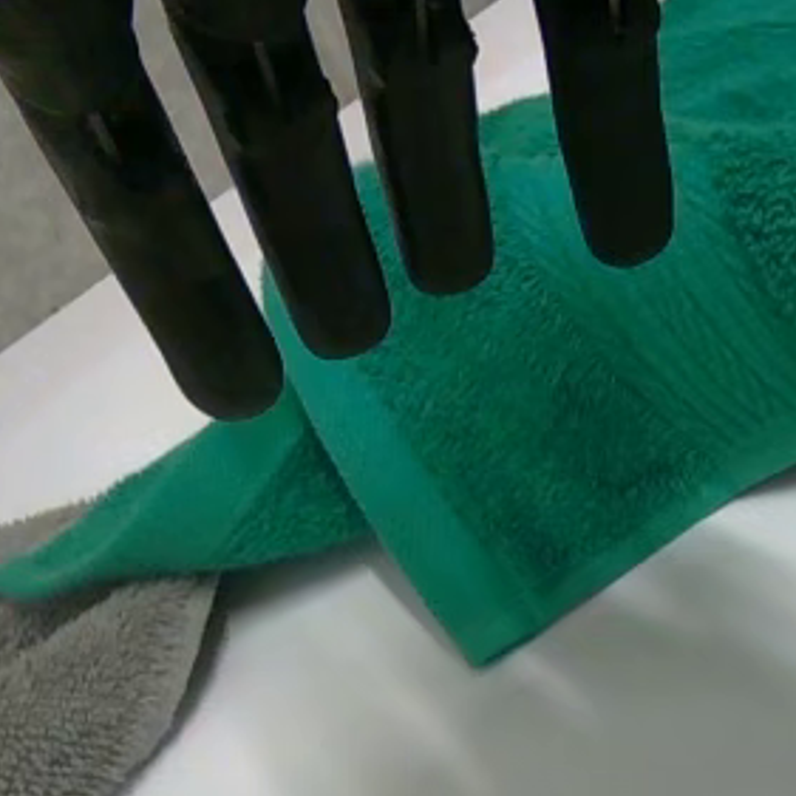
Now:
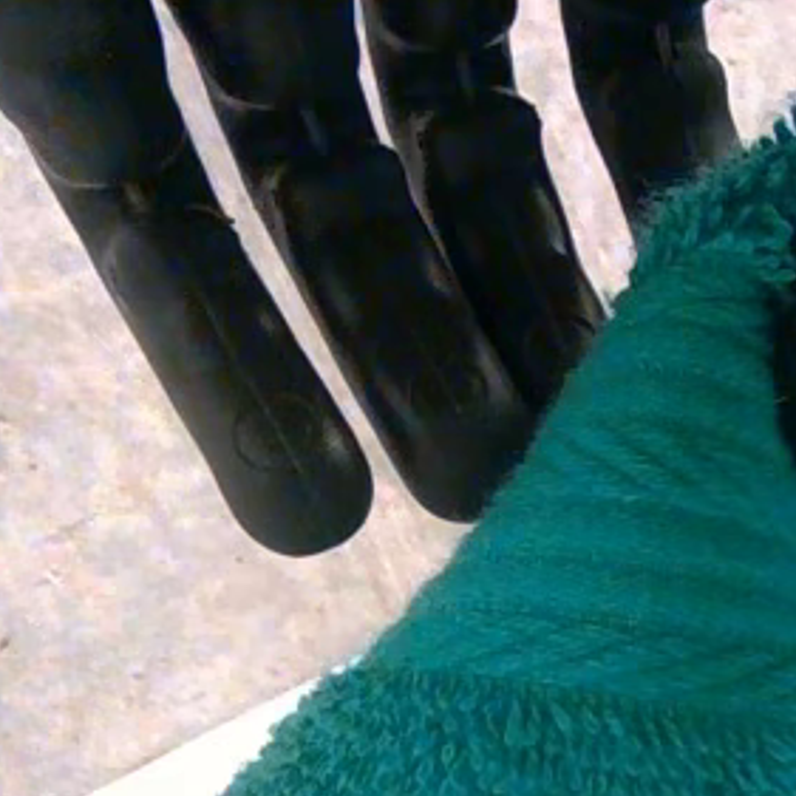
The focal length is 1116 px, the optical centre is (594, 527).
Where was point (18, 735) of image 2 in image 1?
out of view
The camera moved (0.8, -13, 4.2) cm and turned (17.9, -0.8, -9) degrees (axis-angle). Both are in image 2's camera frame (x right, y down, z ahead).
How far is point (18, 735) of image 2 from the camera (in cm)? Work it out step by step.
Match in image 1: out of view, so can't triangulate
Depth by eye: about 60.9 cm
